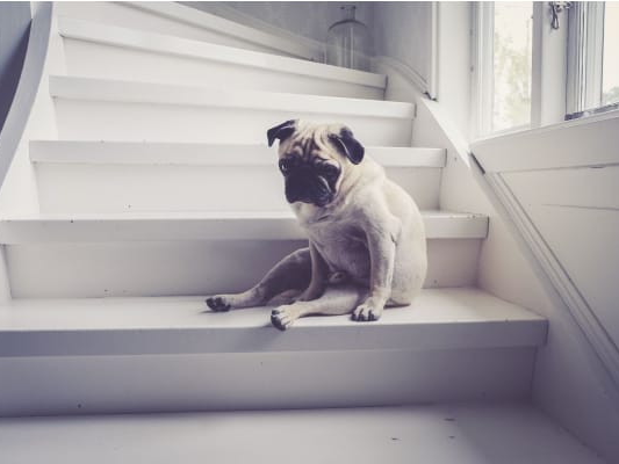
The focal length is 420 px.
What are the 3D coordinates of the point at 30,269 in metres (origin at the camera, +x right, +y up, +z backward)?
(-0.69, -0.09, -1.03)

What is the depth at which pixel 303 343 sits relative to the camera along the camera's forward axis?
0.82m

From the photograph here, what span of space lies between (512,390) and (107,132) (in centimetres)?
140

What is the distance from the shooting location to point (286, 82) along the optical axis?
1.87 meters

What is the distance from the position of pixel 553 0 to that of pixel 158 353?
50.6 inches

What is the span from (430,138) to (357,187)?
0.78 m

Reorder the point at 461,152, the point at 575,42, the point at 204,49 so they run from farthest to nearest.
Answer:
the point at 204,49 → the point at 461,152 → the point at 575,42

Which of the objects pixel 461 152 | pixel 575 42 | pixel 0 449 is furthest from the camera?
pixel 461 152

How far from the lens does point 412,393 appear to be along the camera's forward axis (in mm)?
934

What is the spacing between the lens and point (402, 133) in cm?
171

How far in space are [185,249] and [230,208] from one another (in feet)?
0.89

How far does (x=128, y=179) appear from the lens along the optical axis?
1.23 metres

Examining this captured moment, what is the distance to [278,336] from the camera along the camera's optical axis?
0.82 metres

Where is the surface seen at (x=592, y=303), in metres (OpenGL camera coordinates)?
(0.56, -0.14, -0.83)

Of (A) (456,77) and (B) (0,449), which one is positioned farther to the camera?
(A) (456,77)

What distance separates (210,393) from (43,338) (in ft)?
1.14

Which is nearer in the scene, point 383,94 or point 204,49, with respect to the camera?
point 204,49

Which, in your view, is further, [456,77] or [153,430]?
[456,77]

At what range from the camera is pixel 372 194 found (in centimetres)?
89

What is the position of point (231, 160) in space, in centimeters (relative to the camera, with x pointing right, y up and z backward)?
(-23, 21, -125)

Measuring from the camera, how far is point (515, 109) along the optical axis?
4.73 feet

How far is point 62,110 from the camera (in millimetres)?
1344

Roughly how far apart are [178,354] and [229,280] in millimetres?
291
